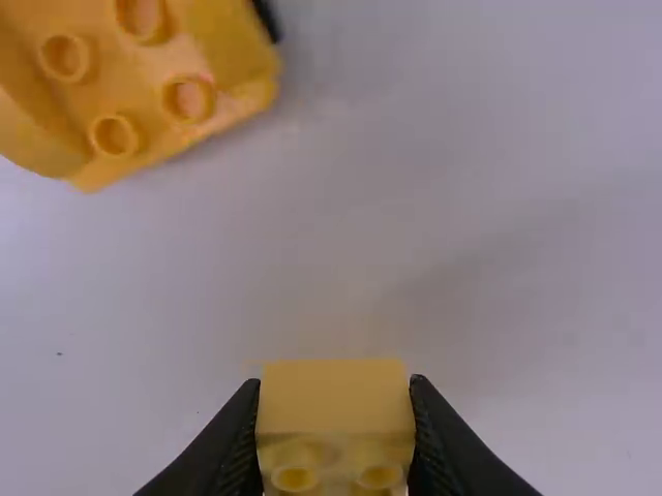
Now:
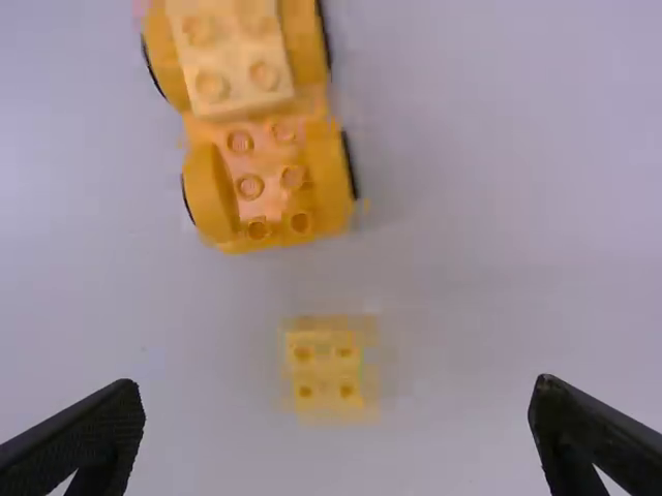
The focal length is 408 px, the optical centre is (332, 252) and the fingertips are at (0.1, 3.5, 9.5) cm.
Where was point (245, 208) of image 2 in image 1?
[80, 98]
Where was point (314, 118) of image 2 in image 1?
out of view
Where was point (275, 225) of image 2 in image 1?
[141, 118]
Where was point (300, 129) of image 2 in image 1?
out of view
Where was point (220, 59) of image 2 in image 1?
out of view
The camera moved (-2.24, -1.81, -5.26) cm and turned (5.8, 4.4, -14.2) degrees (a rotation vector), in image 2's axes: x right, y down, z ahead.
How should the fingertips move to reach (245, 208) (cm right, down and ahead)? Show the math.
Match in image 1: (80, 98)
Lens distortion: small
With the camera's turn undone = (80, 98) rotated by (-5.8, -4.4, 14.2) degrees = (88, 77)
Disparity in x = 88 - 245 = -157 px
Pixels from centre = 88 - 332 = -244 px
Depth = (focal length · move right - pixels from centre · move ahead) / disparity = (408 · (-2.24) - (-244) · (-5.26)) / (-157) = (-913.92 - 1283.44) / (-157) = -2197.36 / (-157) = 14.0 cm
Right of the camera = (x - centre x) · depth / focal length = (245 - 332) · 14.0 / 408 = -3.0 cm
Down from the camera = (y - centre y) · depth / focal length = (208 - 252) · 14.0 / 408 = -1.5 cm
From the fingertips = (right, down, depth) - fingertips = (-3.0, -1.5, 14.0) - (0.1, 3.5, 9.5) = (-3.1, -5.0, 4.5) cm
Would closing now pinch that exact spot? no
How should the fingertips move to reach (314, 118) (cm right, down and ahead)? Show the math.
Match in image 1: out of view, so can't triangulate
Estimated depth ≈ 12.8 cm
Right of the camera = (x - centre x) · depth / focal length = (314 - 332) · 12.8 / 408 = -0.6 cm
Down from the camera = (y - centre y) · depth / focal length = (118 - 252) · 12.8 / 408 = -4.2 cm
From the fingertips = (right, down, depth) - fingertips = (-0.6, -4.2, 12.8) - (0.1, 3.5, 9.5) = (-0.7, -7.7, 3.3) cm
Would closing now pinch that exact spot? no
